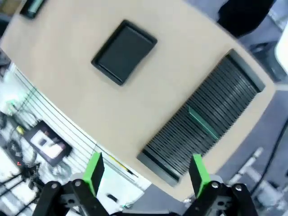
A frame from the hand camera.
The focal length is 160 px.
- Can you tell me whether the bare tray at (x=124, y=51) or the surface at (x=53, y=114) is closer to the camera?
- The bare tray at (x=124, y=51).
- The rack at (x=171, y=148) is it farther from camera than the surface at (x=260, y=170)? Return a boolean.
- False
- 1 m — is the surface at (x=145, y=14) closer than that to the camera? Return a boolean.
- True
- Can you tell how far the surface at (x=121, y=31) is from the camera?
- 505 mm.
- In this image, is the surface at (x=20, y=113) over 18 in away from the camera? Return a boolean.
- True
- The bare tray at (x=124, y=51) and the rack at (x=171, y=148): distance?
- 362 mm.
